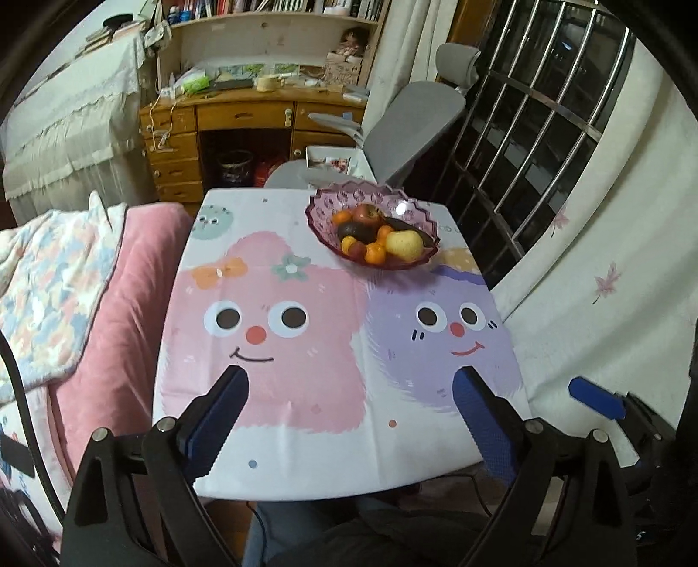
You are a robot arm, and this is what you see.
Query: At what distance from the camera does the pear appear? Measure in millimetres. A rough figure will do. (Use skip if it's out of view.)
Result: 450
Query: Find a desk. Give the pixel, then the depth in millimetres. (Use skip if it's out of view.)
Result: (244, 114), 984 millimeters
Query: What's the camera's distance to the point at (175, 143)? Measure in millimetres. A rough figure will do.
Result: 1003
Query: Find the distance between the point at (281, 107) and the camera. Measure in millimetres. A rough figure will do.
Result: 992
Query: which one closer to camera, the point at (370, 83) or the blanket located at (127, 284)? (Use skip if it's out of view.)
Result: blanket located at (127, 284)
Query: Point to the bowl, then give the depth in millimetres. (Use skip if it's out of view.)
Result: (325, 203), 550 millimeters
